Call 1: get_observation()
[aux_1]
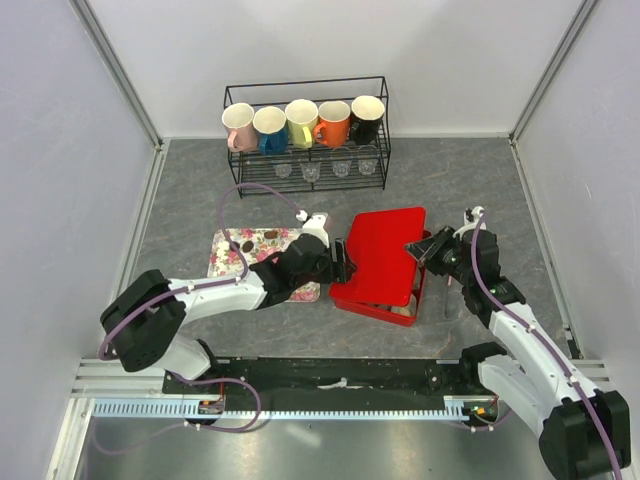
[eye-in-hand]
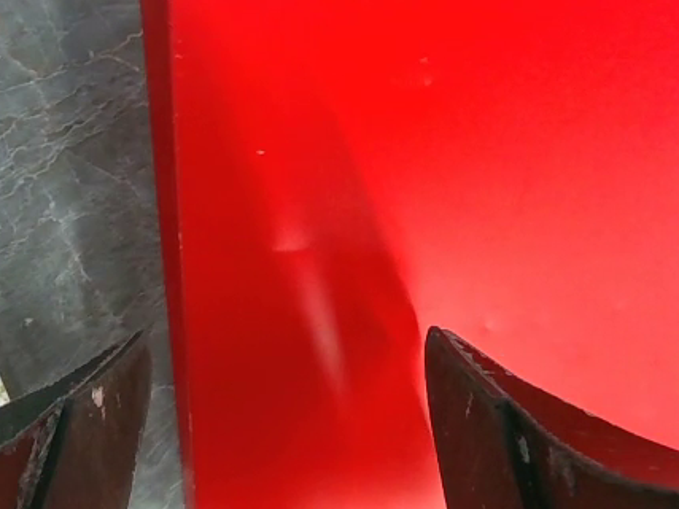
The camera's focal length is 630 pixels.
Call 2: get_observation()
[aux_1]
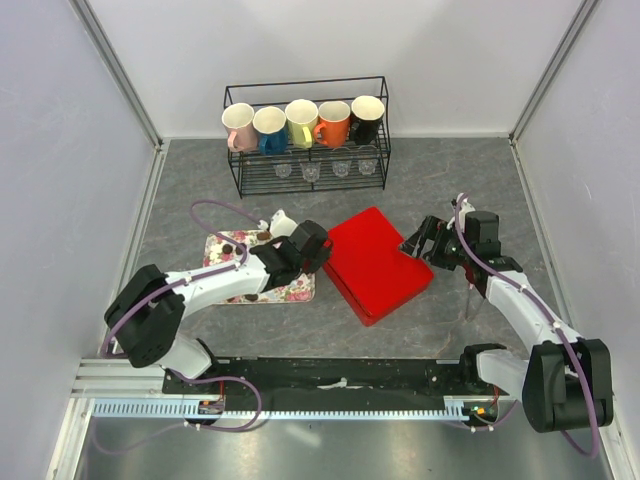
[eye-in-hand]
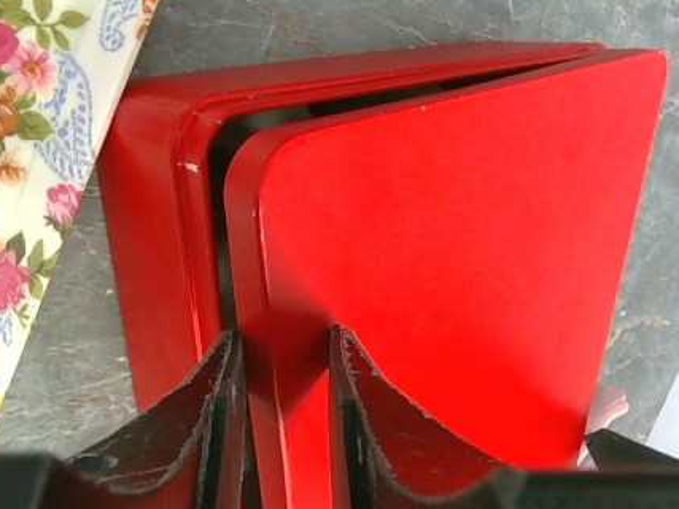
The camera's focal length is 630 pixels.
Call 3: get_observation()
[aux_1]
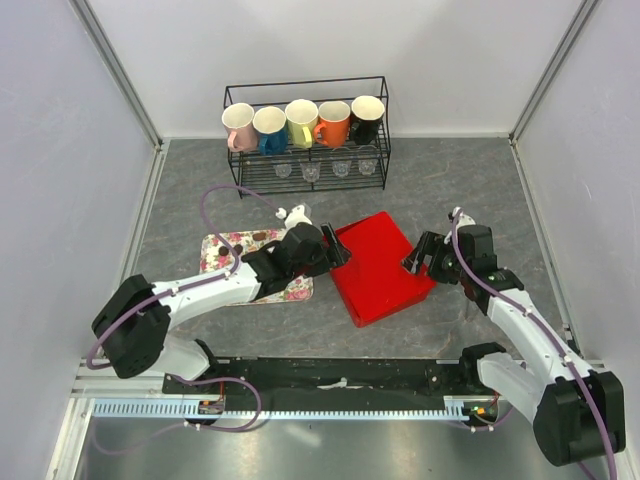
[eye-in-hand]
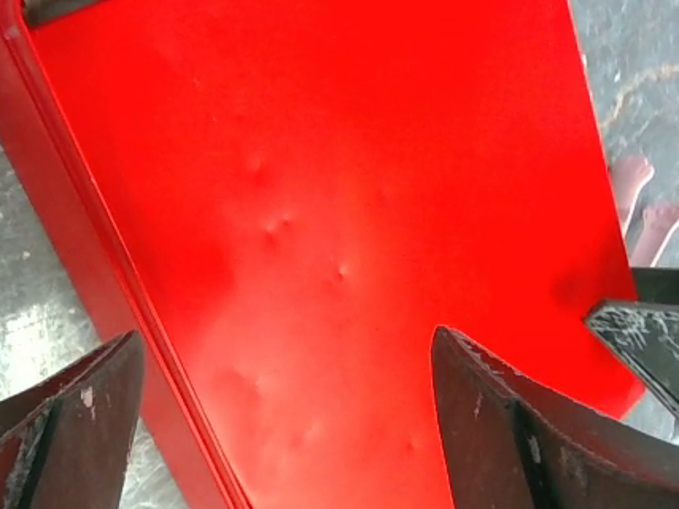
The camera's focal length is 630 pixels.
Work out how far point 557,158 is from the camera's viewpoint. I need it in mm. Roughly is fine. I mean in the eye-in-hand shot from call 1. 164 mm
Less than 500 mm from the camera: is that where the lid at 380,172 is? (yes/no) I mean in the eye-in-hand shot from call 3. yes
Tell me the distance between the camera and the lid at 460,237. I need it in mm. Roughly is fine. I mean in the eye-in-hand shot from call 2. 182 mm
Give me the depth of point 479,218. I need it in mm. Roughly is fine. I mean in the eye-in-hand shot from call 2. 187 mm
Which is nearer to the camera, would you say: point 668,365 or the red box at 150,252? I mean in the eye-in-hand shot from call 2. the red box at 150,252
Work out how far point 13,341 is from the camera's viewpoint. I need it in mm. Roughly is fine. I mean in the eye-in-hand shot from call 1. 186 mm
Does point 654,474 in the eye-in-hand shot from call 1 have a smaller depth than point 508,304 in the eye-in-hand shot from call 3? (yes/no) yes
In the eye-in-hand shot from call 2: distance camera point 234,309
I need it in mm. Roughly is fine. 154 mm
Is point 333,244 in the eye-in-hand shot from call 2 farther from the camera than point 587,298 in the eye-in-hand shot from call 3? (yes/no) no
